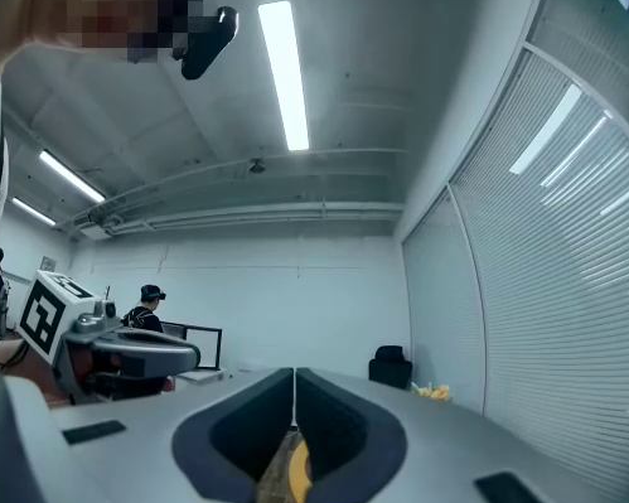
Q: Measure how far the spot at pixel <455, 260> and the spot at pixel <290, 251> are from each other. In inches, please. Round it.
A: Close to 79 inches.
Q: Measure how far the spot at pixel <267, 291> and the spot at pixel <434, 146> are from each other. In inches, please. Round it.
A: Close to 98 inches.
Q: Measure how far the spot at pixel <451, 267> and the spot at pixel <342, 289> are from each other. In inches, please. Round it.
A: Close to 54 inches.
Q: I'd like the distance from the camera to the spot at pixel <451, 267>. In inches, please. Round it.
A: I'd estimate 54 inches.
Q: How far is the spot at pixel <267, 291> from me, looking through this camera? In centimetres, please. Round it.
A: Approximately 248 centimetres.
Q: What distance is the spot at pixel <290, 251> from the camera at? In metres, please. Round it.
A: About 2.73 metres.
